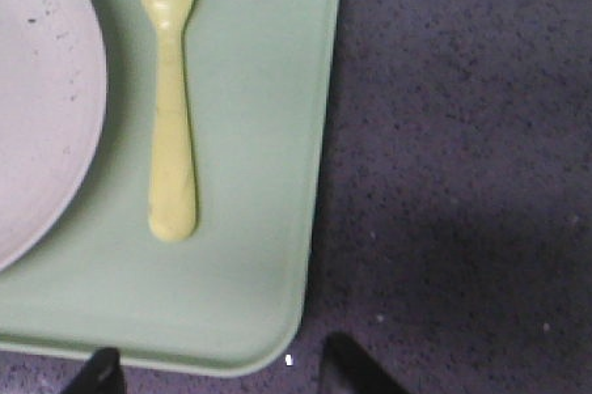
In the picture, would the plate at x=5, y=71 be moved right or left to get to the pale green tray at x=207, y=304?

Right.

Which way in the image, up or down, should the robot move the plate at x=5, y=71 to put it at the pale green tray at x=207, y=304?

Down.

